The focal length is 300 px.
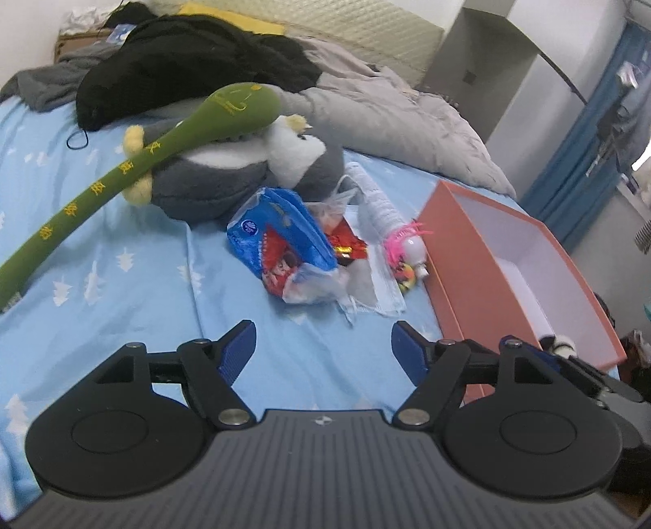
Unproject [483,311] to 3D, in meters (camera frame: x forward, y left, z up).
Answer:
(0.311, -0.181, -0.064)

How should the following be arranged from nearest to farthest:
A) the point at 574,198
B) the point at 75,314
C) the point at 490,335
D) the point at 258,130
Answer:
the point at 75,314 → the point at 490,335 → the point at 258,130 → the point at 574,198

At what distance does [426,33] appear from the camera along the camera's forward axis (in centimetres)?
151.2

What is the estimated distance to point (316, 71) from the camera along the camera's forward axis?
0.793m

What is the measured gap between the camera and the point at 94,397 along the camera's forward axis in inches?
2.13

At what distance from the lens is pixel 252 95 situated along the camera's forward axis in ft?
1.095

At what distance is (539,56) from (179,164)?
2087 mm

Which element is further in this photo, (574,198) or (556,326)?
(574,198)

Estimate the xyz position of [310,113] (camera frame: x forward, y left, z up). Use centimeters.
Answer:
(57.8, 3.0, 29.1)

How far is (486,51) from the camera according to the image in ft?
5.241

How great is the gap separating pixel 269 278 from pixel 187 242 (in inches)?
3.90

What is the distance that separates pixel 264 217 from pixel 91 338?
0.765 ft

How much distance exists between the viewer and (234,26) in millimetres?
516

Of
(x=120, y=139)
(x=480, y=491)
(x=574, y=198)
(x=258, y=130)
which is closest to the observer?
(x=480, y=491)

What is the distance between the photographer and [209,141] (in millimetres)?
322

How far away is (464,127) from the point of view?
1097 mm

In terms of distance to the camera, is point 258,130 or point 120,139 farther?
point 120,139

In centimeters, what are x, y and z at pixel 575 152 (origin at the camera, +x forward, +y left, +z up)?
(164.7, -192.5, 79.0)

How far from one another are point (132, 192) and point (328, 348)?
0.869 ft

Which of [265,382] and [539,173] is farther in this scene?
[539,173]

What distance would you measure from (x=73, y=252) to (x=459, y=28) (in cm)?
228.6

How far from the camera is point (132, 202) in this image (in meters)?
0.284

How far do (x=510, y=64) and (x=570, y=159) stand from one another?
88.6cm
